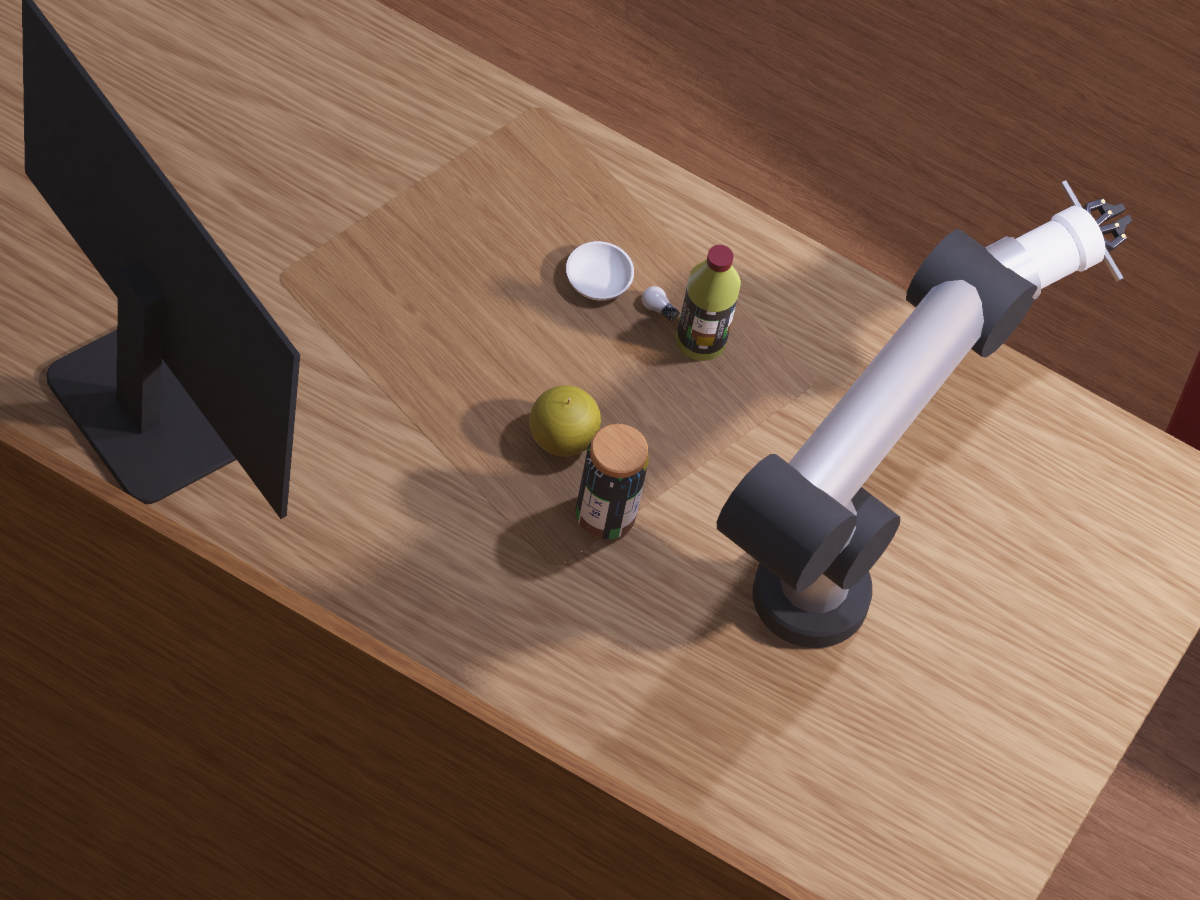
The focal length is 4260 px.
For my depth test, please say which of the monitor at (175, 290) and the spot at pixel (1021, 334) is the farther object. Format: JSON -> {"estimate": "spot at pixel (1021, 334)"}
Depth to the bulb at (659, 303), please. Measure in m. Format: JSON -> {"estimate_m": 5.06}
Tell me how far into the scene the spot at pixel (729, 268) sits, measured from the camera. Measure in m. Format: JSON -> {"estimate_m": 4.92}
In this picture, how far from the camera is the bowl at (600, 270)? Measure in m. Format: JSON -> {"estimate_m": 5.10}
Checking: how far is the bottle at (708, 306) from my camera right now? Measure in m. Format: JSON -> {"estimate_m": 4.95}
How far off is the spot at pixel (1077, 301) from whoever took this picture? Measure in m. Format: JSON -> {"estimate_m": 6.27}
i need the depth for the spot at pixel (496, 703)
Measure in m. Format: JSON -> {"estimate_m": 4.78}
